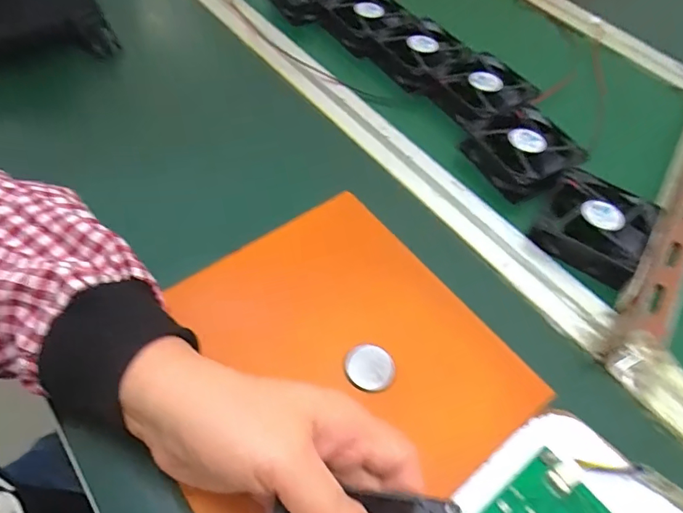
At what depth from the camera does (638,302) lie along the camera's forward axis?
34.7cm

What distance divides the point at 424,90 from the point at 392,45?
0.206 feet

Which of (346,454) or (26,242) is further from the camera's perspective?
(26,242)

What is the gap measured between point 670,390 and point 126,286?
343 mm

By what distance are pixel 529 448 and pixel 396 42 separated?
402mm

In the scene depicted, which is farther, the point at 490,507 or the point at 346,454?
the point at 490,507

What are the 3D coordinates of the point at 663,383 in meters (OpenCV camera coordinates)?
(0.213, 0.084, 0.313)

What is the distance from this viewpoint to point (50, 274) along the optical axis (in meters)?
0.227

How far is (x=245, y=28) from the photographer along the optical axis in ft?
1.723

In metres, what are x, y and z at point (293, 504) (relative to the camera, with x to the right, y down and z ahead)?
(-0.019, 0.097, 0.186)

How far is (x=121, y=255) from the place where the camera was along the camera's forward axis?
253 mm

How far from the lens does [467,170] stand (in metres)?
0.453

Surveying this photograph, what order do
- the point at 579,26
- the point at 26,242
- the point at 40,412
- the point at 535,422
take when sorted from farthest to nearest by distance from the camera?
the point at 579,26 > the point at 40,412 > the point at 535,422 > the point at 26,242

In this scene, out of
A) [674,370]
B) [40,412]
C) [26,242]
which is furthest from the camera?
[40,412]

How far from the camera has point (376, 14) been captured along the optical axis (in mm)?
522

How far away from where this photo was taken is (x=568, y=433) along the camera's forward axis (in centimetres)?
27.7

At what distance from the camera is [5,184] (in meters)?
0.276

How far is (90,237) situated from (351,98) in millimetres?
298

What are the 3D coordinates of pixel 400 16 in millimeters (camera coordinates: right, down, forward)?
(66, -267, 527)

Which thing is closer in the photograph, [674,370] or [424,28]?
[674,370]

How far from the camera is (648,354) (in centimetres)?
32.2

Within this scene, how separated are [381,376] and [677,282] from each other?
255 mm

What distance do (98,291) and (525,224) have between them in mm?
330
